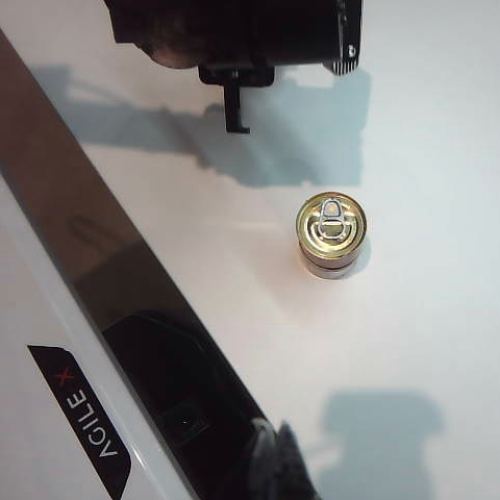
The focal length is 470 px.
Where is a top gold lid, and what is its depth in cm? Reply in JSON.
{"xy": [331, 223], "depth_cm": 36.0}
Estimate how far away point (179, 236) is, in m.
0.428
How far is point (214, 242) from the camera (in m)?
0.427
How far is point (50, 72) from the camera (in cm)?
47.0
